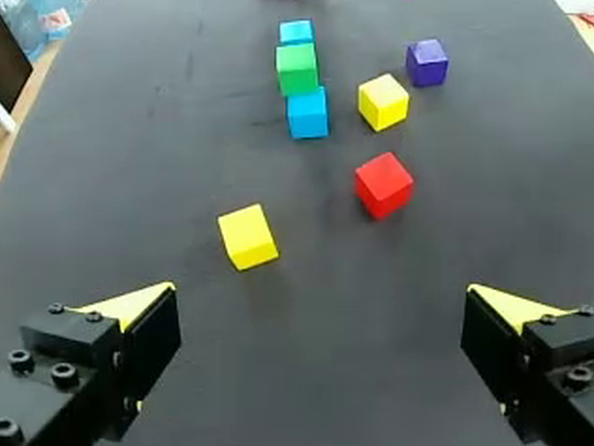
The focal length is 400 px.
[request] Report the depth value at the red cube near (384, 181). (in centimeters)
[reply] 26.6
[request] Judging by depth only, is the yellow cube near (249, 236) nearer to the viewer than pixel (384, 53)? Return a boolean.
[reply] True
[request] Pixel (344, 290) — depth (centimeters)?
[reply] 26.7
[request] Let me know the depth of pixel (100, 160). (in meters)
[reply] 0.338
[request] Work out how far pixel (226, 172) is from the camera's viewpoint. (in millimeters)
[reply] 319
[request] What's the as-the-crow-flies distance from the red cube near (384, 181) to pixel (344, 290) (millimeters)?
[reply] 79
